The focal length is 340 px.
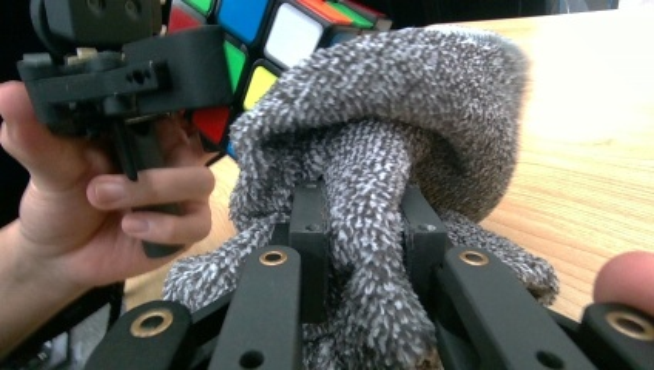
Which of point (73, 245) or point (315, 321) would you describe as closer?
point (315, 321)

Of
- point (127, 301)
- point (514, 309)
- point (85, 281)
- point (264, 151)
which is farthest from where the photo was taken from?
point (127, 301)

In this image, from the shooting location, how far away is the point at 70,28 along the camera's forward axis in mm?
155

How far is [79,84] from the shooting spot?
118mm

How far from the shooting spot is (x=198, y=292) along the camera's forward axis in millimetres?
78

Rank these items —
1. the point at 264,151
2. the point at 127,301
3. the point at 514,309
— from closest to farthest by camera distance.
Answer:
the point at 514,309 < the point at 264,151 < the point at 127,301

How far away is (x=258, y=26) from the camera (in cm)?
9.7

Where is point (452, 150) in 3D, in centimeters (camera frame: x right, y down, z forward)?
(3.8, -1.0, 10.0)

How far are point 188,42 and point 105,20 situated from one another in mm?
102

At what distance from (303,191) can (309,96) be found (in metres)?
0.030

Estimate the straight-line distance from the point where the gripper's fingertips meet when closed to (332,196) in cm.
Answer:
2.9

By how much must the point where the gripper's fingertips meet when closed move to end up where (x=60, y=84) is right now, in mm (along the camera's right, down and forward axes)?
(-105, -43, 8)

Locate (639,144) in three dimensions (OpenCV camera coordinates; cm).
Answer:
(21.3, -2.8, 22.7)

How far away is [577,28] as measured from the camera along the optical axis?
384mm

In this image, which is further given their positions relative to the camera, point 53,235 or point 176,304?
point 53,235

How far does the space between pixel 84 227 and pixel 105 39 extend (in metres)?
0.101

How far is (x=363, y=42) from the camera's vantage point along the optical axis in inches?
3.97

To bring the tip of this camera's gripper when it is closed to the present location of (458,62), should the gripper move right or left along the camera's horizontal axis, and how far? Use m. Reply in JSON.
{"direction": "right", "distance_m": 0.033}

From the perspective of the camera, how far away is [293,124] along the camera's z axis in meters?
0.086

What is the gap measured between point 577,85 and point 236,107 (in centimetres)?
32.7

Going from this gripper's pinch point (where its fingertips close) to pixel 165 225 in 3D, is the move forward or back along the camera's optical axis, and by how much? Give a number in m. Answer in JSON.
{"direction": "forward", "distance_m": 0.072}

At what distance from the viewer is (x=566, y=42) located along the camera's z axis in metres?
0.369

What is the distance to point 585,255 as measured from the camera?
183 mm

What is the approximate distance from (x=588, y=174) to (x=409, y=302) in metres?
0.224

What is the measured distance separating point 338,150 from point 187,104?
0.178 ft

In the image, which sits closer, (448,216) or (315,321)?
(315,321)

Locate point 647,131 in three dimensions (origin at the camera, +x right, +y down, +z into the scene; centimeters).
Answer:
(22.4, -3.7, 23.3)
